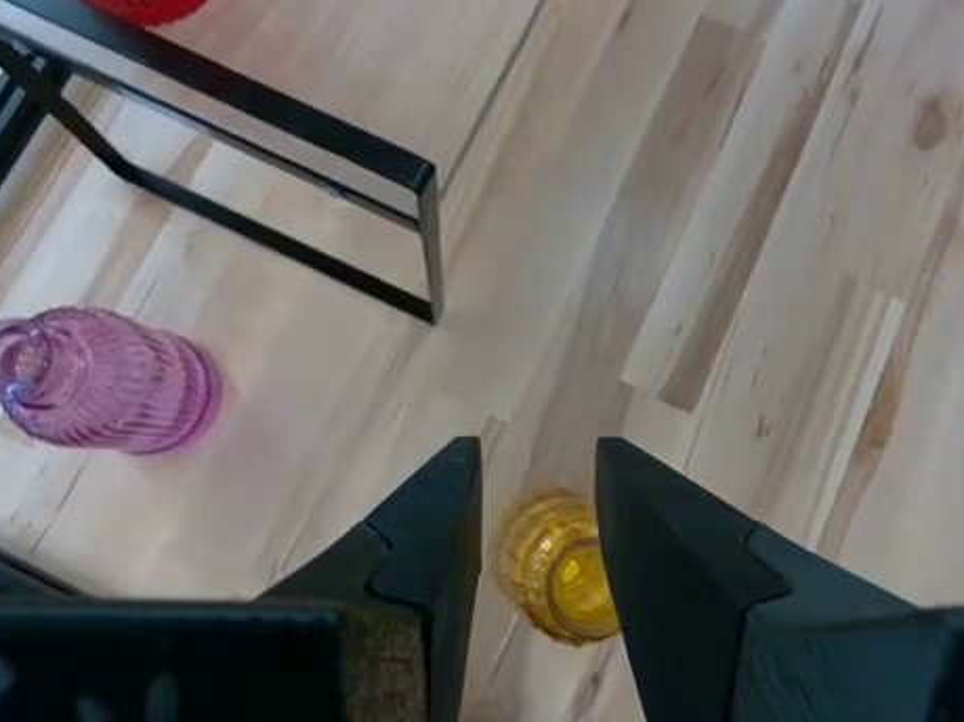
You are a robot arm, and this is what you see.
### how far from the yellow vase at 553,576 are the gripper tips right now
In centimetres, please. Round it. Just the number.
16

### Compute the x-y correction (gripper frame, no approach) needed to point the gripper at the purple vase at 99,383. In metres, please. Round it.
left by 0.17 and down by 0.05

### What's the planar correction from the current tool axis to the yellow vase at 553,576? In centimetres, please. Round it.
right by 2 and down by 11

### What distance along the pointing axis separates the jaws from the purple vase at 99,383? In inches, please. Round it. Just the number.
6

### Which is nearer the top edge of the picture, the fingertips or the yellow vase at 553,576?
the fingertips

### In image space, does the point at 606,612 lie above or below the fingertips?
below

